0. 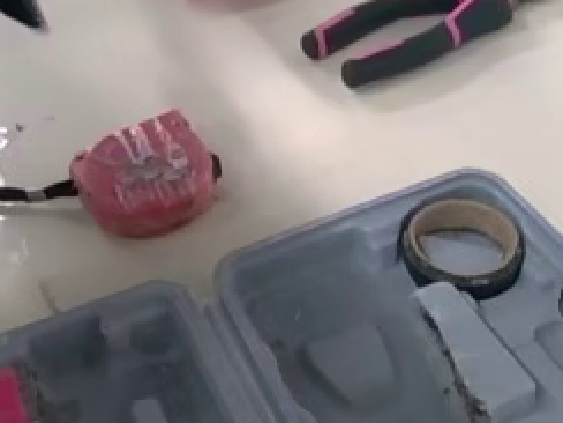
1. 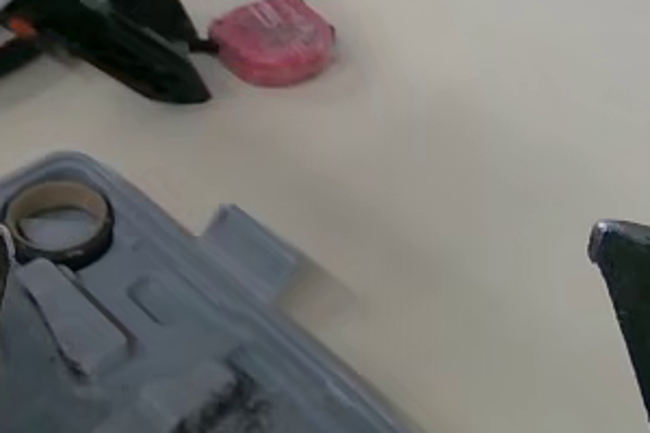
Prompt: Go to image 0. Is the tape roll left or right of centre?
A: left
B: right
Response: B

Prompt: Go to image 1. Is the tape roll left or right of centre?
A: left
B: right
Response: A

